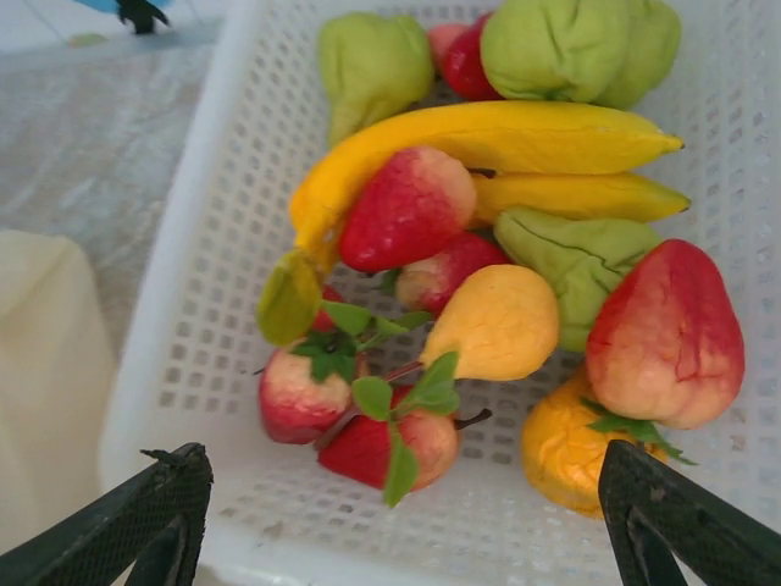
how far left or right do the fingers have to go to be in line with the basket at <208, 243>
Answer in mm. Something like 93 millimetres left.
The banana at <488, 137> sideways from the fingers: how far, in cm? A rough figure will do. That's 4 centimetres right.
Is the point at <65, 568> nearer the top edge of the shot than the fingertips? No.
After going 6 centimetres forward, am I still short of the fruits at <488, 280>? Yes
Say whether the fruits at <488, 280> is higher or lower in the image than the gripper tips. In the image, the fruits at <488, 280> appears higher than the gripper tips.
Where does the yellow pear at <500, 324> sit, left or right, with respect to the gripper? Confirmed: right.
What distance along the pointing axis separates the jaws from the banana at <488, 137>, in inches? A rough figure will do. The banana at <488, 137> is 7 inches ahead.
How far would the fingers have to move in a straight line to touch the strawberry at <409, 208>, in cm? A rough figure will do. 14 centimetres away.
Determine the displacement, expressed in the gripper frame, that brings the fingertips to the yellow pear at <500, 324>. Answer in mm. It's 41 millimetres right, 27 millimetres down and 106 millimetres forward in the gripper's frame.
